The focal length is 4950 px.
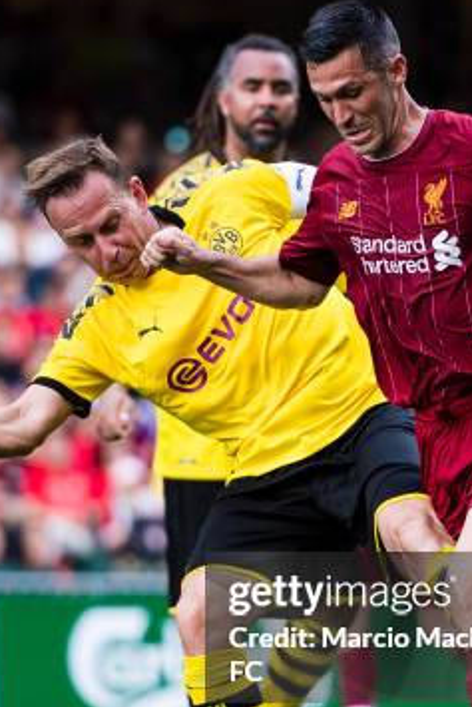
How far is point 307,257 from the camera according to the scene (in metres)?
15.0

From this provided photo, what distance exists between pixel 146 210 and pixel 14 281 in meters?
23.0

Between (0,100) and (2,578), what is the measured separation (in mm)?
13453

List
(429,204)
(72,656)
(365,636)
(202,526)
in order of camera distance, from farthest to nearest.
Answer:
(72,656) > (365,636) > (202,526) > (429,204)

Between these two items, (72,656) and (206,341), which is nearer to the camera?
(206,341)

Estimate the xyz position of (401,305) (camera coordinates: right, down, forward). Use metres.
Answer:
(0.48, -0.14, 14.44)

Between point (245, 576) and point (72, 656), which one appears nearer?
point (245, 576)

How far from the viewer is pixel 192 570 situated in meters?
15.7

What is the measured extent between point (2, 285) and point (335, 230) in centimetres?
2359

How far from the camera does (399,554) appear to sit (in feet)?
49.3

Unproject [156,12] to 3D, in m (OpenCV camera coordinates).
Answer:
(-0.85, -3.64, 52.98)

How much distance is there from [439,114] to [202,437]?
3319 mm

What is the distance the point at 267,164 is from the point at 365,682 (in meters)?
10.3

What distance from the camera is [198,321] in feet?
51.8

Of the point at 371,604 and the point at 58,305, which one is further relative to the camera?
the point at 58,305

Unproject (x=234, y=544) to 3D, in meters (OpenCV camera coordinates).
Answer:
(-0.01, 0.61, 15.74)

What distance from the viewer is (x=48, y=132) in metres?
45.5

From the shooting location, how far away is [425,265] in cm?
1431

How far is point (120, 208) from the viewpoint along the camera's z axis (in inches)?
593

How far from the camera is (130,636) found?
33.2 metres

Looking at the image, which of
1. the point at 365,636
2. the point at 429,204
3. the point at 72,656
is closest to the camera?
the point at 429,204

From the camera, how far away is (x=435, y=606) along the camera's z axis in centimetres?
1517

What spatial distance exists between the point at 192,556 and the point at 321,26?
8.13 feet
